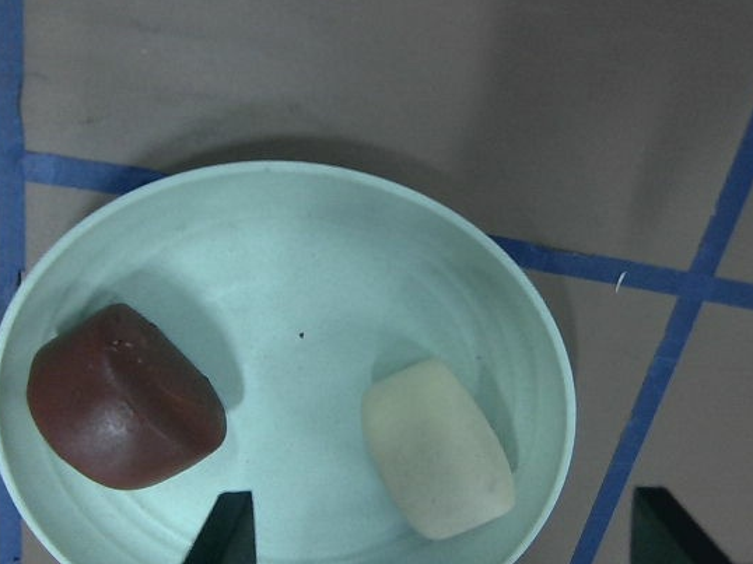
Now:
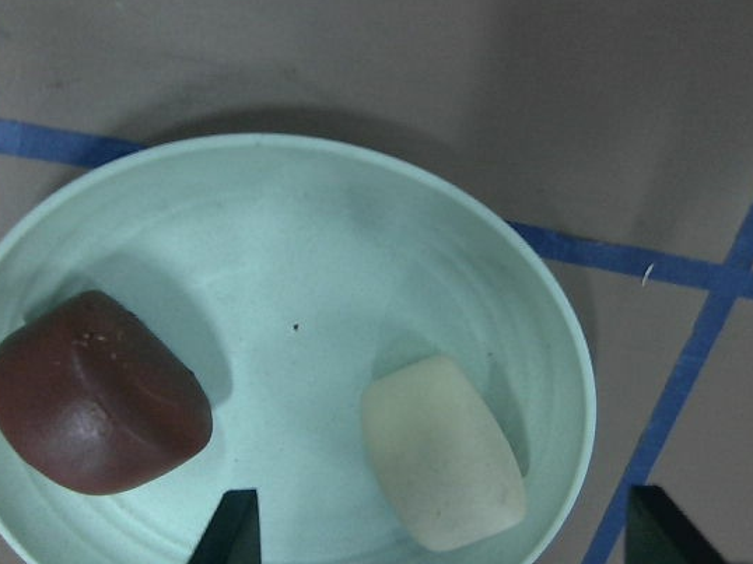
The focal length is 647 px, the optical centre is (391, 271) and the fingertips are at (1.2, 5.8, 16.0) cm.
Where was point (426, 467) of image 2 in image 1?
[421, 459]
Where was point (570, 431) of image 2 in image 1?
[554, 428]
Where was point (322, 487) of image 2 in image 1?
[327, 485]
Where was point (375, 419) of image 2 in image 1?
[375, 417]
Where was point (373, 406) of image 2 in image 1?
[372, 406]
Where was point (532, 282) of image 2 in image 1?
[513, 289]
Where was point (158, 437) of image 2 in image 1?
[179, 434]
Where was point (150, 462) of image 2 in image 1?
[171, 459]
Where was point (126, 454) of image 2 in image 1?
[151, 449]
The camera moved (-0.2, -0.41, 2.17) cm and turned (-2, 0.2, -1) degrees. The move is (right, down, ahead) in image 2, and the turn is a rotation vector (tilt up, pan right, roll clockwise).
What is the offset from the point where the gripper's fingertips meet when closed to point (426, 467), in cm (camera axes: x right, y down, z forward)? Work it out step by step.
Same point in image 1: (421, 459)
Lens distortion: small
Without the rotation = (421, 459) rotated by (2, -0.2, 1) degrees = (415, 435)
Disparity in y = 435 − 467 = -32 px
Pixels from centre = 435 − 271 = 164 px
Depth = (focal length × move down − pixels from centre × move ahead) ÷ disparity = (647 × (-0.41) − 164 × 2.17) ÷ (-32) = (-265.27 − 355.88) ÷ (-32) = -621.15 ÷ (-32) = 19.4 cm
Right of the camera = (x − centre x) × depth ÷ focal length = (426 − 391) × 19.4 ÷ 647 = 1.0 cm
Down from the camera = (y − centre y) × depth ÷ focal length = (467 − 271) × 19.4 ÷ 647 = 5.9 cm
From the fingertips = (right, down, depth) − fingertips = (1.0, 5.9, 19.4) − (1.2, 5.8, 16.0) = (-0.2, 0.1, 3.4) cm
Is that point where the fingertips would close? no
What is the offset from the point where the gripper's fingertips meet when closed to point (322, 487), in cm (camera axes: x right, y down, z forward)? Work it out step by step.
Same point in image 1: (327, 485)
Lens distortion: small
Without the rotation = (327, 485) rotated by (2, -0.2, 1) degrees = (322, 459)
Disparity in y = 459 − 487 = -28 px
Pixels from centre = 459 − 271 = 188 px
Depth = (focal length × move down − pixels from centre × move ahead) ÷ disparity = (647 × (-0.41) − 188 × 2.17) ÷ (-28) = (-265.27 − 407.96) ÷ (-28) = -673.23 ÷ (-28) = 24.0 cm
Right of the camera = (x − centre x) × depth ÷ focal length = (322 − 391) × 24.0 ÷ 647 = -2.6 cm
Down from the camera = (y − centre y) × depth ÷ focal length = (487 − 271) × 24.0 ÷ 647 = 8.0 cm
From the fingertips = (right, down, depth) − fingertips = (-2.6, 8.0, 24.0) − (1.2, 5.8, 16.0) = (-3.8, 2.2, 8.0) cm
Is that point where the fingertips would close? no
